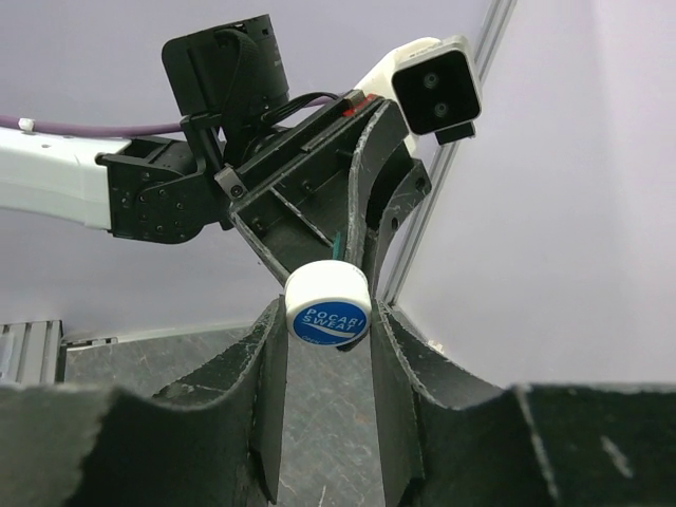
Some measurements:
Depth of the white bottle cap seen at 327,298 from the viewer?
5.0 in.
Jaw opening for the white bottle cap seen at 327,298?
1.1 in.
